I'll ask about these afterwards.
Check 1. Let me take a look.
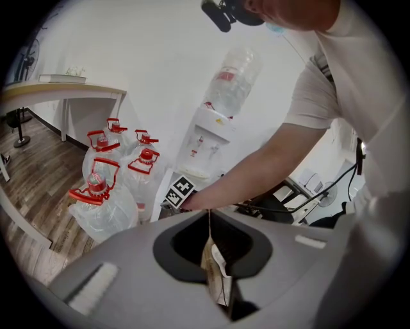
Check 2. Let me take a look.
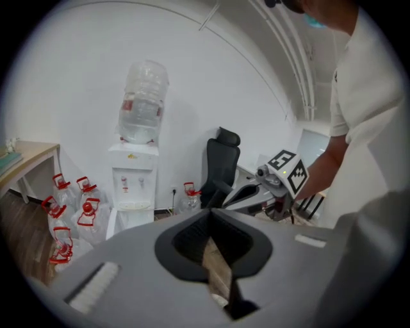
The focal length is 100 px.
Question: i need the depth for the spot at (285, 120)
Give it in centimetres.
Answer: It's 187.8 cm away.

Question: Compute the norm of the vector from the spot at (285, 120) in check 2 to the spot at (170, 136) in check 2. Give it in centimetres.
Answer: Straight line: 262.6 cm.

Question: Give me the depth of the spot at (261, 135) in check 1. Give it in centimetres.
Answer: It's 91.3 cm away.

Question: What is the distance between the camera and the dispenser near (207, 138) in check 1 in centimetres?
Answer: 57.7 cm.

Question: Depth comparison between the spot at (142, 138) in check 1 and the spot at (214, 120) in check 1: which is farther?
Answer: The spot at (142, 138) in check 1 is the more distant one.

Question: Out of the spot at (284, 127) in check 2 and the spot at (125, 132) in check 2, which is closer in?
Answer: Pretty sure it's the spot at (125, 132) in check 2.

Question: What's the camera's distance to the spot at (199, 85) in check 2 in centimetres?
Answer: Around 75.9 cm.

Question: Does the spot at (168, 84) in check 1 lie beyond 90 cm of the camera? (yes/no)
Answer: No

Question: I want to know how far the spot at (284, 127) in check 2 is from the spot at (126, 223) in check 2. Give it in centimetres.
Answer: It's about 327.2 cm.

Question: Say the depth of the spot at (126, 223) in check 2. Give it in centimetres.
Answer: Looks like 59.2 cm.

